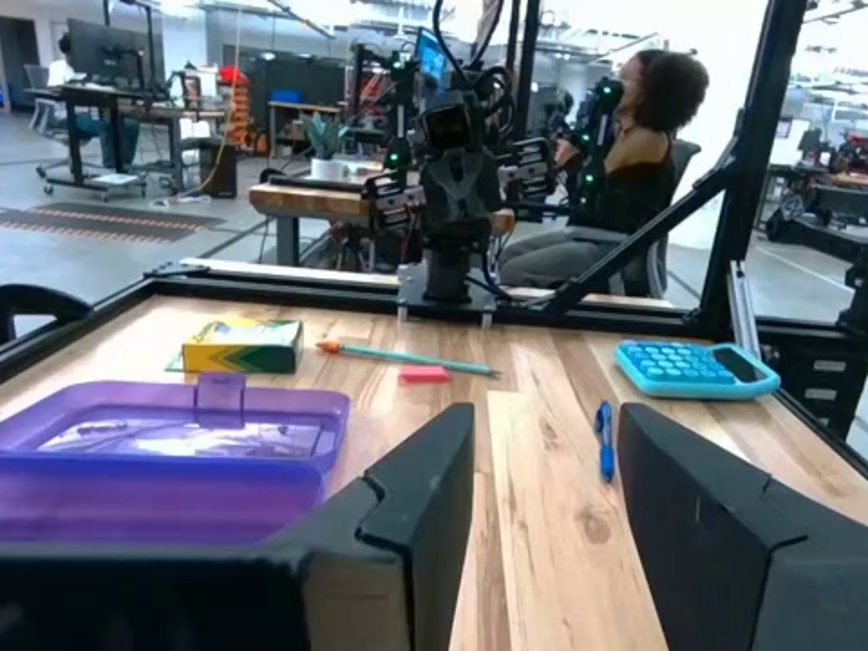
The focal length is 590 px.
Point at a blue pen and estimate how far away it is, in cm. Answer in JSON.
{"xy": [604, 407], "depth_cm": 56.2}
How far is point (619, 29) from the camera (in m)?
4.839
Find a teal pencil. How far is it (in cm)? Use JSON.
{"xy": [328, 344], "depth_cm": 63.9}
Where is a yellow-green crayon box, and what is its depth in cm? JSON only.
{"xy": [239, 344], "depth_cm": 55.2}
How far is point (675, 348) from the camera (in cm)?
68.1
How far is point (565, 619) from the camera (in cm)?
32.6
